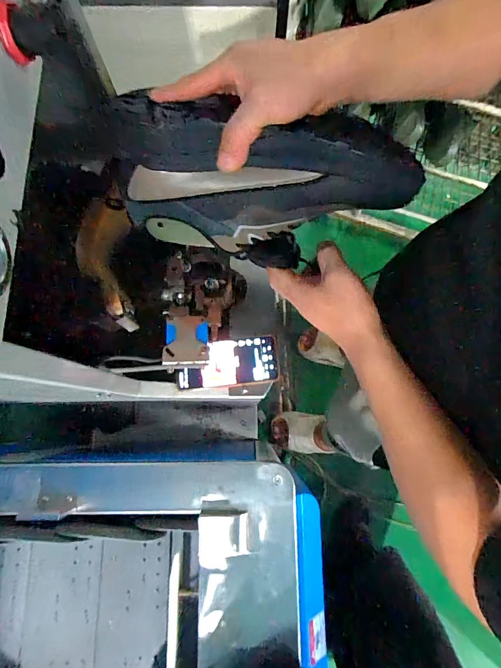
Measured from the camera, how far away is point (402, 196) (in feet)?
1.201

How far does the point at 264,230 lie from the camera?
1.320 ft

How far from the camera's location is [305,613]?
2.140 ft

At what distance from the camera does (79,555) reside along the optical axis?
2.120 ft

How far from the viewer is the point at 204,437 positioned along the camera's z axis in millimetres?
1180

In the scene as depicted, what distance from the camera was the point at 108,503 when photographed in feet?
2.034

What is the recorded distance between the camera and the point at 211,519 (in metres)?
0.594

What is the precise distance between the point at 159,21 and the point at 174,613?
118.3cm

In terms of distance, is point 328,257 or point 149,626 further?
point 149,626

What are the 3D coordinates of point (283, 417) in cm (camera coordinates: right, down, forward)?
(12.2, 30.6, 133.7)

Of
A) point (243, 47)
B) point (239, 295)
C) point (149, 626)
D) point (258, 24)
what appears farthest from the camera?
point (258, 24)

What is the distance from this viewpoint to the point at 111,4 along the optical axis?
0.778 meters

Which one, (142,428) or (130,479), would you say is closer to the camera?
(130,479)

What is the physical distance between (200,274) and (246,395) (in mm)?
208

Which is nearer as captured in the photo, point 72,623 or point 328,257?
point 328,257

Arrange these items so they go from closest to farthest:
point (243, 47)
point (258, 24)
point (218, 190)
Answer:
1. point (243, 47)
2. point (218, 190)
3. point (258, 24)

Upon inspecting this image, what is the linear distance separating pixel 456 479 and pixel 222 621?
49.1 centimetres

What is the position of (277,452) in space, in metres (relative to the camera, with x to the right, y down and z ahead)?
(0.095, 0.411, 1.261)

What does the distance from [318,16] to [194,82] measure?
644 millimetres

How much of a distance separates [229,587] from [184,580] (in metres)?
0.111

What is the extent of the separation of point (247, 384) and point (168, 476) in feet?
0.711

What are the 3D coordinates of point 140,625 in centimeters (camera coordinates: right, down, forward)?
(-19.7, 52.2, 65.0)

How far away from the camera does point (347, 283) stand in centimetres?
36.6
